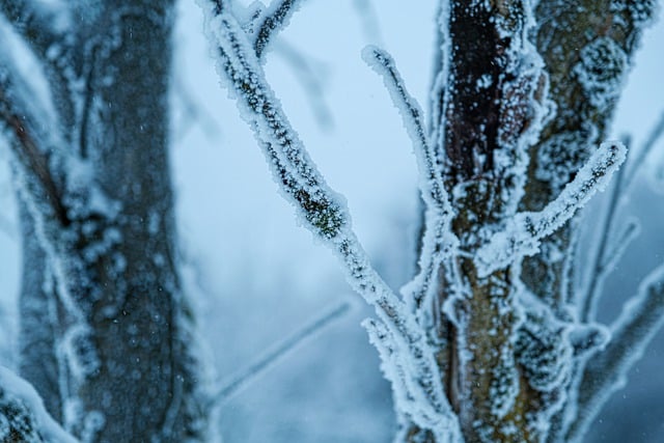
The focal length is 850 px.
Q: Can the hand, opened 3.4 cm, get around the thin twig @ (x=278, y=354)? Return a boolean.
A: true
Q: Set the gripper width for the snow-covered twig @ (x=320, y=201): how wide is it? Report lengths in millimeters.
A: 30 mm
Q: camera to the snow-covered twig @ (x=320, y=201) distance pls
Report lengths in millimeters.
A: 604 mm
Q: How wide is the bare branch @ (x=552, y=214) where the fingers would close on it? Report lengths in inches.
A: 0.7 in
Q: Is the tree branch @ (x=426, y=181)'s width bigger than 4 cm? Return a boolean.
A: false
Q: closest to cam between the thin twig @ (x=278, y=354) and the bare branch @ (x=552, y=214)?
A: the bare branch
